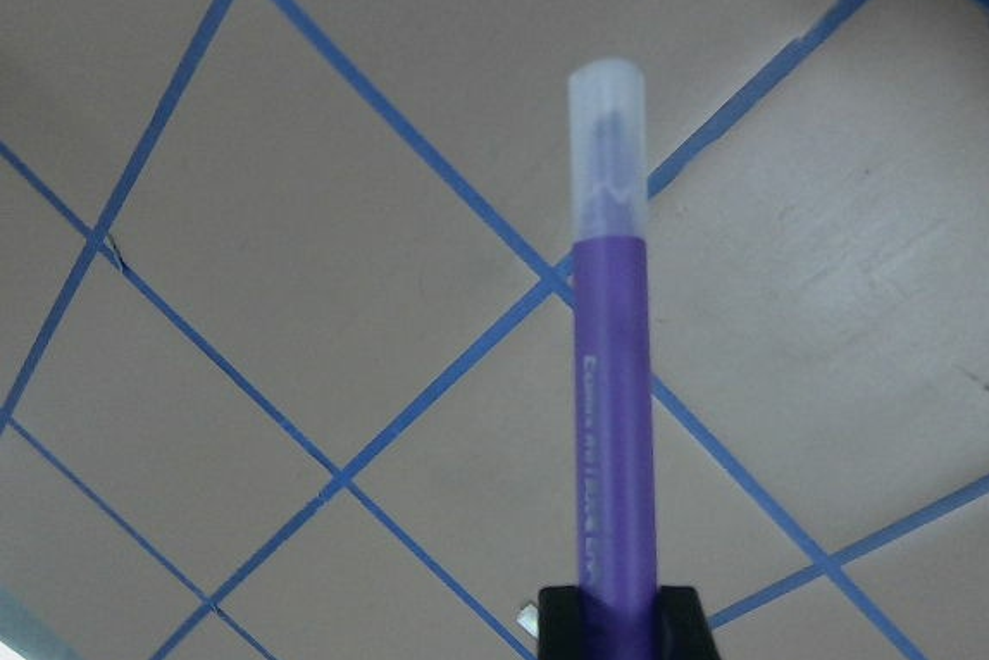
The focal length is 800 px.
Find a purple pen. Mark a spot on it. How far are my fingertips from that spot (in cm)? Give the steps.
Where the fingertips would meet: pixel (618, 634), depth ~ 16.0 cm
Purple pen: pixel (617, 559), depth ~ 14.6 cm
Ahead = object depth - fingertip depth = 14.6 - 16.0 = -1.4 cm
Right of the fingertips ~ -0.1 cm
Down from the fingertips ~ -1.9 cm
Straight-line distance = sqrt(ahead**2 + right**2 + down**2) = sqrt((-1.4)**2 + (-0.1)**2 + (-1.9)**2) = 2.4 cm
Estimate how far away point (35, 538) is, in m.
0.76
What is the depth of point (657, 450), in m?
0.49
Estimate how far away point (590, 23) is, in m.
0.39
